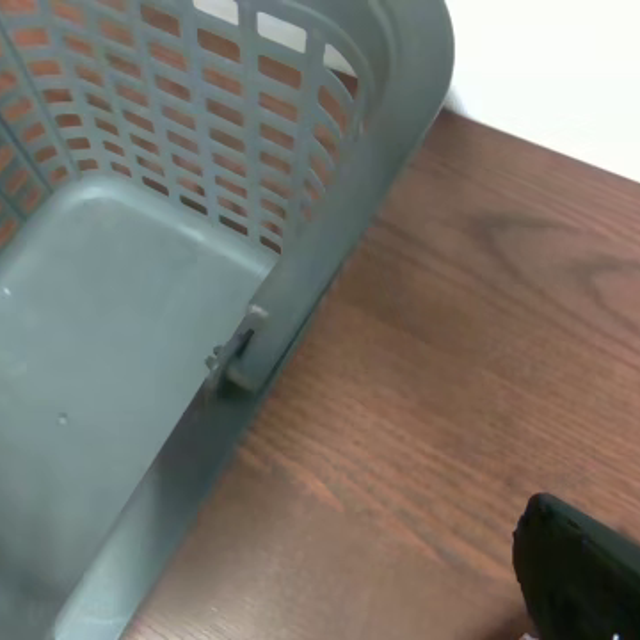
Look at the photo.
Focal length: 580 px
Prompt: Would the grey basket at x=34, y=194 remain out ahead of the end effector after it moves 0.2 metres forward? (Y/N)
Response: Y

Prompt: Is the grey basket right of the gripper or left of it?
Response: left

